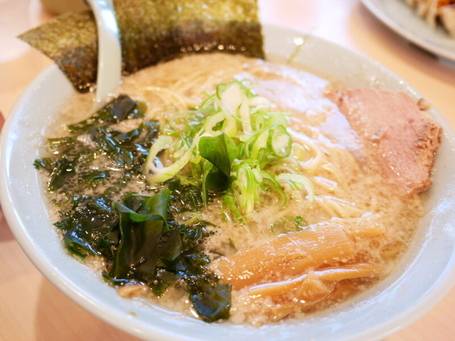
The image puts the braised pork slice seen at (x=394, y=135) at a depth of 11.8 inches.
